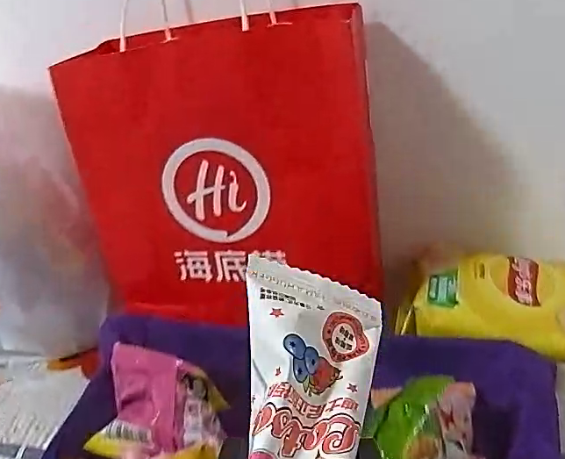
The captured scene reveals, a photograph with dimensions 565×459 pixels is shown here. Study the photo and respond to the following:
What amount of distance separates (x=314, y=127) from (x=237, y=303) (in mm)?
165

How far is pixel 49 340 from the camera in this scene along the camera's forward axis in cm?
47.3

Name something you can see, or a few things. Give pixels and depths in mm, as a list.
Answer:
- yellow chip bag (509, 304): 415 mm

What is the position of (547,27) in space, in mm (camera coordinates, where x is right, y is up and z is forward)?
(213, 175, 388)

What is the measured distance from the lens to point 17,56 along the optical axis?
0.473 meters

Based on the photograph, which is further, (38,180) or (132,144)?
(38,180)

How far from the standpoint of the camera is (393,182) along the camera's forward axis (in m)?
0.483

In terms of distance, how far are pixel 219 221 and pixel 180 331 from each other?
10.5 cm

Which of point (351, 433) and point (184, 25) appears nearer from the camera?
point (351, 433)

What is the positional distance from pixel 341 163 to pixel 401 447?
19.2 cm

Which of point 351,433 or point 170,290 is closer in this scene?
point 351,433

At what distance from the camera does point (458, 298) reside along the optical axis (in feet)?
1.390

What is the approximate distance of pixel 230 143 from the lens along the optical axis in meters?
0.379

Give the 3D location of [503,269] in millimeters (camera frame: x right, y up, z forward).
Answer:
(193, -31, 446)

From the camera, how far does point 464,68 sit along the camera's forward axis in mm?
422

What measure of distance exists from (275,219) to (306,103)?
9.4 cm

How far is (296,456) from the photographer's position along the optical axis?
0.101 meters

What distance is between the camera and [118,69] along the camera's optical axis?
367 millimetres
